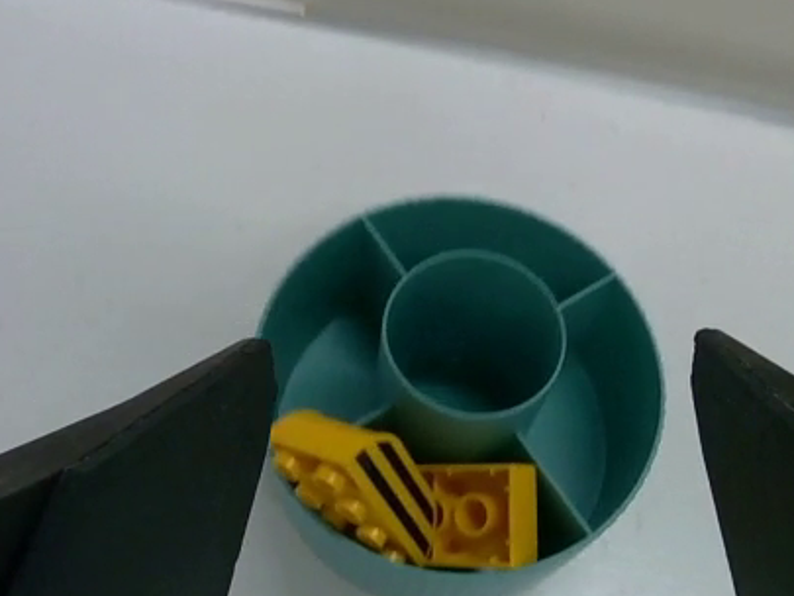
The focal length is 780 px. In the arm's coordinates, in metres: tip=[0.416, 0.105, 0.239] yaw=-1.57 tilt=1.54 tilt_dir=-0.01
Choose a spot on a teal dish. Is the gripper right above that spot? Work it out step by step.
Teal dish: pixel (455, 324)
Spot straight below the gripper: (429, 554)
Offset right in the picture: about 0.005 m
Offset up in the picture: about 0.090 m
Picture right, in the arm's axes = (cos(yaw), sin(yaw)) = (cos(-1.57), sin(-1.57)) = (0.001, -1.000)
Picture up, in the arm's axes = (-sin(yaw), cos(yaw)) = (1.000, 0.001)
Move = offset right * picture right + offset up * picture up = 0.005 * (0.001, -1.000) + 0.090 * (1.000, 0.001) = (0.090, -0.005) m
Target = tip + move = (0.416, 0.105) + (0.090, -0.005) = (0.506, 0.100) m
Distance to move = sqrt(0.090^2 + (-0.005)^2) = 0.090 m
Lined up (within 0.02 m)? 0.090 >= 0.02, so no
